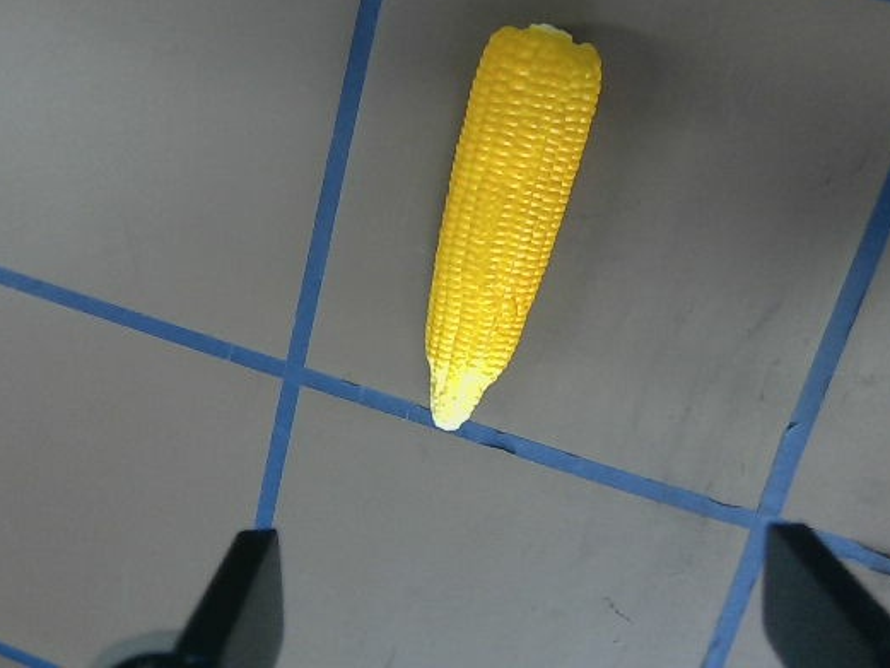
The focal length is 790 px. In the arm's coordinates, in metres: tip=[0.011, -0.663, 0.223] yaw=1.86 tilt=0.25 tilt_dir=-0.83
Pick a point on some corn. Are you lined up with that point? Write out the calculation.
Corn: at (538, 79)
Going straight down, the gripper lands at: (585, 289)
Gap right in the image ≈ -0.018 m
Gap up in the image ≈ 0.094 m
Image right, in the arm's axes = (cos(yaw), sin(yaw)) = (cos(1.86), sin(1.86)) = (-0.285, 0.958)
Image up, in the arm's axes = (-sin(yaw), cos(yaw)) = (-0.958, -0.285)
Move = gap right × image right + gap up × image up = -0.018 × (-0.285, 0.958) + 0.094 × (-0.958, -0.285) = (-0.085, -0.044) m
New position = tip + move = (0.011, -0.663) + (-0.085, -0.044) = (-0.074, -0.707) m
Length of the move = √((-0.085)² + (-0.044)²) = 0.096 m
Lined up (within 0.02 m)? 0.096 ≥ 0.02, so no
